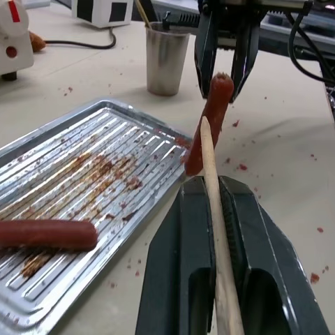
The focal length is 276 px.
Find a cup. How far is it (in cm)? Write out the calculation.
Pixel: (165, 59)
Edge pixels: (146, 59), (184, 59)
Size in the image = 184 - 146 = 38 px
True size ≈ 5.2 cm
Depth = focal length × true size / size in the image = 276 × 5.2 / 38 = 37.8 cm
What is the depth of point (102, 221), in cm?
20.3
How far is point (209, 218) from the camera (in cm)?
7.1
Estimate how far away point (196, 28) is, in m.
0.263
